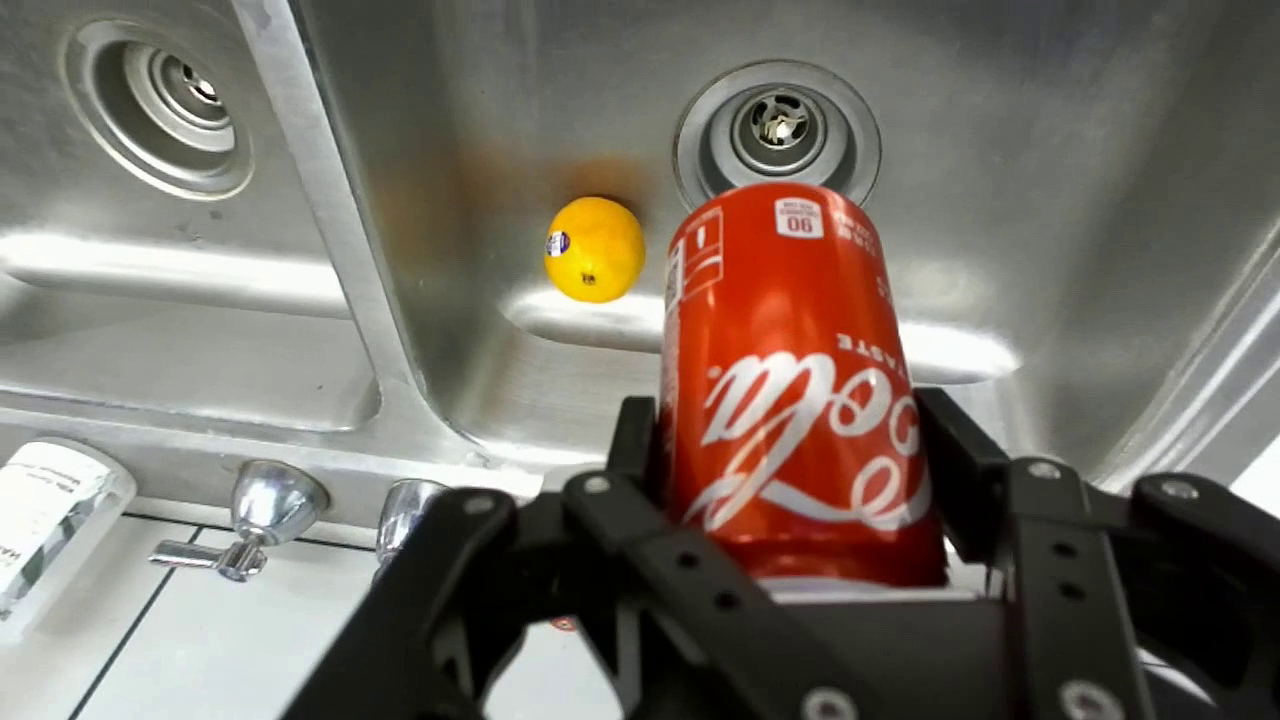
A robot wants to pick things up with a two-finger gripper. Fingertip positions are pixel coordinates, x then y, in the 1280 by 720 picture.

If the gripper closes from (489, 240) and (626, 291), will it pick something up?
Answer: No

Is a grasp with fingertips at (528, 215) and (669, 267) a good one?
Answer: Yes

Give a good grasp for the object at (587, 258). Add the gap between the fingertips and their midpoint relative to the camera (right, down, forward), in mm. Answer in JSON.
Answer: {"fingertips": [[532, 242], [666, 256]], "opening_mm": 81, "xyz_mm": [-28, -60, 431]}

